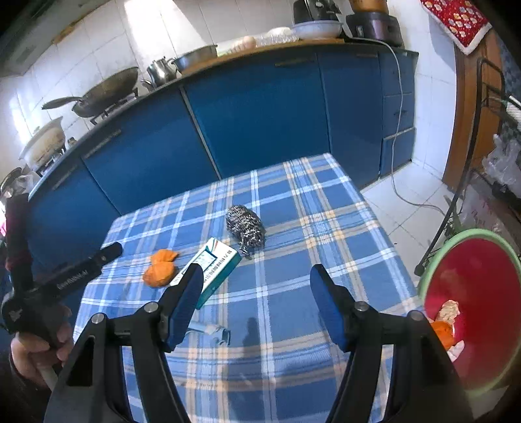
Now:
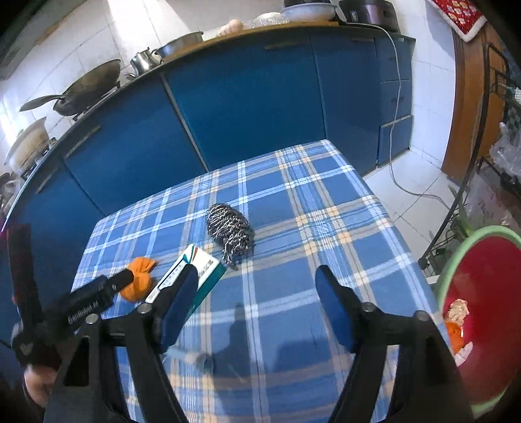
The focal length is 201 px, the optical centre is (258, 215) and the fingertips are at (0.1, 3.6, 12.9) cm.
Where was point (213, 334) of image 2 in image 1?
[229, 311]
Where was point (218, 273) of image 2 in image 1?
[235, 261]
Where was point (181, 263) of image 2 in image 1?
[203, 253]
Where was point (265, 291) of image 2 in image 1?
[273, 276]
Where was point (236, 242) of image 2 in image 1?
[251, 235]
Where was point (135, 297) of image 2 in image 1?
[158, 283]
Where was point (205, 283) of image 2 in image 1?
[224, 269]
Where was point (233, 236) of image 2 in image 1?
[249, 231]
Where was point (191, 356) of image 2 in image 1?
[210, 329]
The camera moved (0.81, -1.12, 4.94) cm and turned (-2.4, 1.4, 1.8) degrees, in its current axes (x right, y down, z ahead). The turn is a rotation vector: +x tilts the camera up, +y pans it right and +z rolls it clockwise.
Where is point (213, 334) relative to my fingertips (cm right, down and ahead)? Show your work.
Match in image 1: (229, 311)
Lens distortion: too large to triangulate
Depth by eye: about 16.1 cm
Right of the camera: about -4.2 cm
Down from the camera: about 11.2 cm
Offset = (right, down, depth) - fingertips = (-4.2, 11.2, 16.1) - (0.1, 3.6, 12.9) = (-4.3, 7.6, 3.2) cm
Is that point where the fingertips would close? no
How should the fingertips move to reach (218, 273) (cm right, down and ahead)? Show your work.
Match in image 1: (235, 261)
Lens distortion: too large to triangulate
Depth by eye: about 19.8 cm
Right of the camera: about -4.0 cm
Down from the camera: about 6.0 cm
Offset = (right, down, depth) - fingertips = (-4.0, 6.0, 19.8) - (0.1, 3.6, 12.9) = (-4.1, 2.4, 6.9) cm
Is that point where the fingertips would close? no
